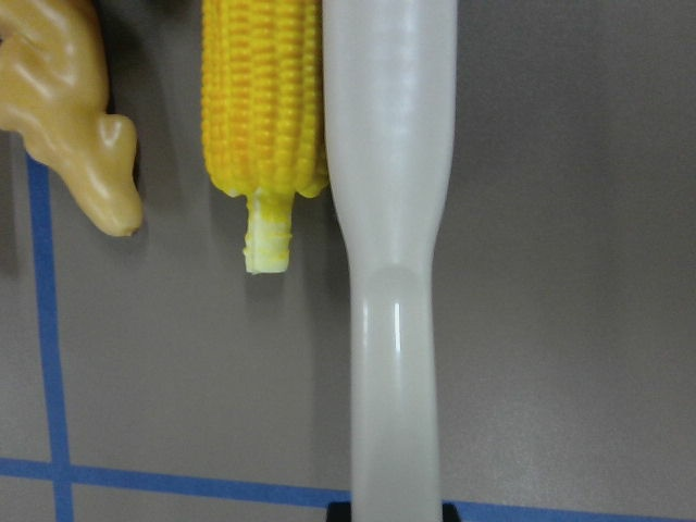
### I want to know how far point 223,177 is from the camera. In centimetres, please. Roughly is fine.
roughly 17 cm

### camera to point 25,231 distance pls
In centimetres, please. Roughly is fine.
roughly 23 cm

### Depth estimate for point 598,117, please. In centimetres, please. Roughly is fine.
roughly 20 cm

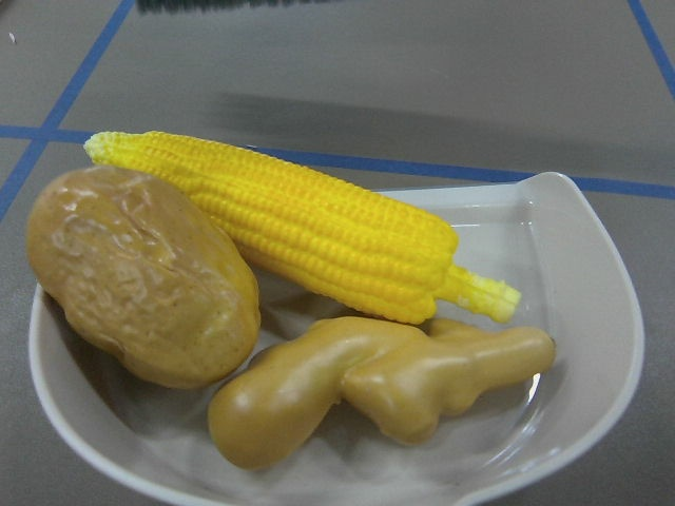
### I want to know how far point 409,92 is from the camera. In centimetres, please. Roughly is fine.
roughly 32 cm

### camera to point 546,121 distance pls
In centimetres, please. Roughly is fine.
roughly 31 cm

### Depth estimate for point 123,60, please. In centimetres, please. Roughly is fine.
roughly 33 cm

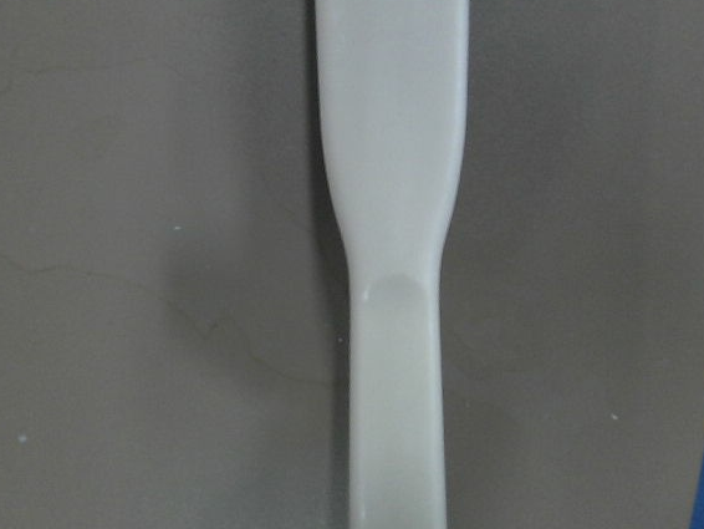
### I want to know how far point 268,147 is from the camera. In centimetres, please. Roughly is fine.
roughly 20 cm

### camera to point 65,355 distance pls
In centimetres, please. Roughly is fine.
roughly 21 cm

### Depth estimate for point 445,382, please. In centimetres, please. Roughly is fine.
roughly 21 cm

